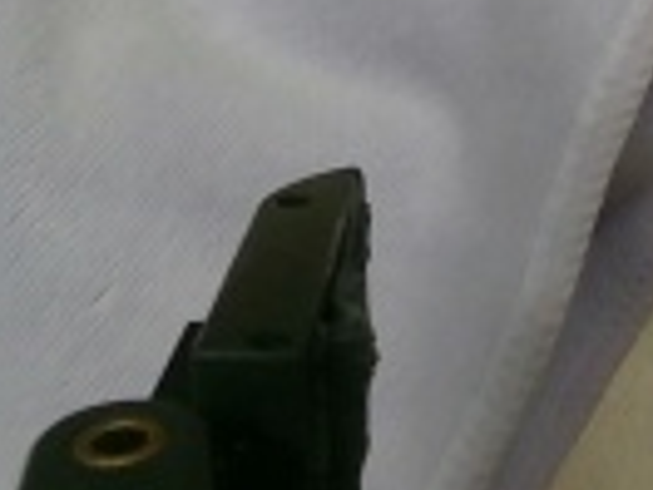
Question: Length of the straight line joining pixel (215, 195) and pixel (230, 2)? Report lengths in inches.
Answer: 1.6 in

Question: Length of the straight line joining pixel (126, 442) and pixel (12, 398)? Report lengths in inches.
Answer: 4.2 in

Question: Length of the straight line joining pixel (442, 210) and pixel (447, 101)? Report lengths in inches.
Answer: 0.7 in

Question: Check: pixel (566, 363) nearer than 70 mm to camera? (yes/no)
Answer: No

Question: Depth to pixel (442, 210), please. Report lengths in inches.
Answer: 6.7 in

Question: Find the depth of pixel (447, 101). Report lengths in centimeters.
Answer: 17.5 cm

